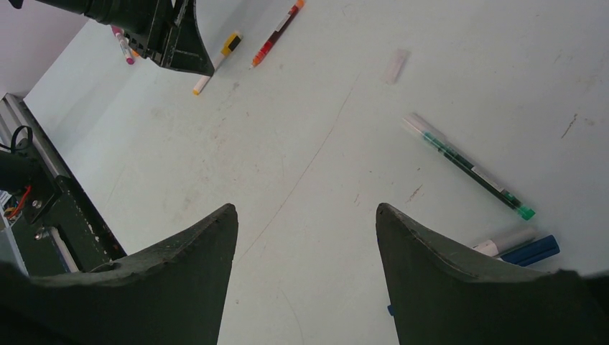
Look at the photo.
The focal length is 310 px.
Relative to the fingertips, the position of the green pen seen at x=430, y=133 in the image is higher.
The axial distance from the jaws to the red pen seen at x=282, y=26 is 34.7cm.
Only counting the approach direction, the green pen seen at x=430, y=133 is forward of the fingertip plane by 14.2cm.
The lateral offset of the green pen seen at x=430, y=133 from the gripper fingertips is 12.3cm right.
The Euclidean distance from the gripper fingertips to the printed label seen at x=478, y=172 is 19.8cm.
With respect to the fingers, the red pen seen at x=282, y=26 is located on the left.
